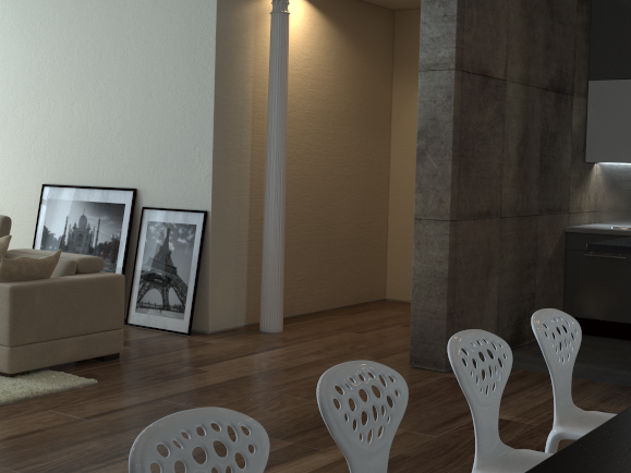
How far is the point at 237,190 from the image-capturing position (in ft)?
26.1

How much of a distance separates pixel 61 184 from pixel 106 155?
63cm

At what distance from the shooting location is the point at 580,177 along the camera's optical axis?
8747mm

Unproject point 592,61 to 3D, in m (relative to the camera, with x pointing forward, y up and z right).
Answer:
(8.72, 1.54, 2.42)

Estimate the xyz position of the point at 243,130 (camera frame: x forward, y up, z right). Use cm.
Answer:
(797, 88, -60)

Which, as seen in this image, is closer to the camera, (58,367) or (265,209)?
(58,367)

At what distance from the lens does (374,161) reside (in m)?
9.84

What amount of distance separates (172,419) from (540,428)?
371cm

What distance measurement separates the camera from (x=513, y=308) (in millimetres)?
7610

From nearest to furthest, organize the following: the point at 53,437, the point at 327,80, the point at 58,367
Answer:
the point at 53,437 < the point at 58,367 < the point at 327,80

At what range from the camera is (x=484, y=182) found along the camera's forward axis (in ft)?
23.0

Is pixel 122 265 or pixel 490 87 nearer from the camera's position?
pixel 490 87

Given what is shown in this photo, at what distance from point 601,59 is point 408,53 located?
2017mm

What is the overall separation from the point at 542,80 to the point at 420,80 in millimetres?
1625

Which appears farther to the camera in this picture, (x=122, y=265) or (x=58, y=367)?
(x=122, y=265)

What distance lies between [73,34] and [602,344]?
5.20 metres

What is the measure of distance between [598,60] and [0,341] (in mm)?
5698

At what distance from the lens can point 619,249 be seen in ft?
19.7

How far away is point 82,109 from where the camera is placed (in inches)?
332

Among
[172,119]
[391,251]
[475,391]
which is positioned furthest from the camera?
[391,251]

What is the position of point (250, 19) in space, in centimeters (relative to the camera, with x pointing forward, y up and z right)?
(794, 181, -54)

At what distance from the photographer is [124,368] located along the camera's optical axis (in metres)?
6.30

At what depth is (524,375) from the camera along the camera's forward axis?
264 inches
